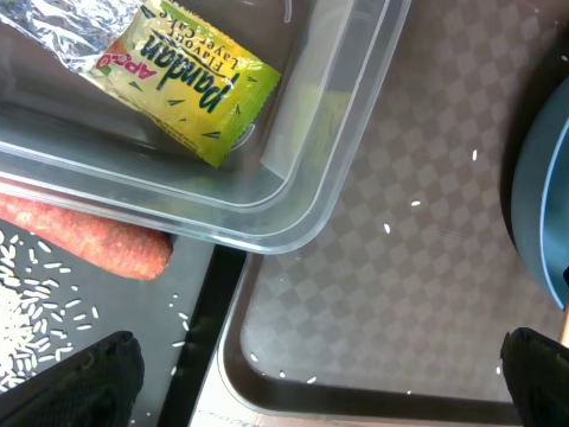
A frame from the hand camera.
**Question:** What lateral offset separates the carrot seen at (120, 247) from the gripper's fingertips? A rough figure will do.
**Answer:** Left 89 mm

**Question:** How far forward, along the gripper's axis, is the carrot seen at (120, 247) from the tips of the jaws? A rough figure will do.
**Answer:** 77 mm

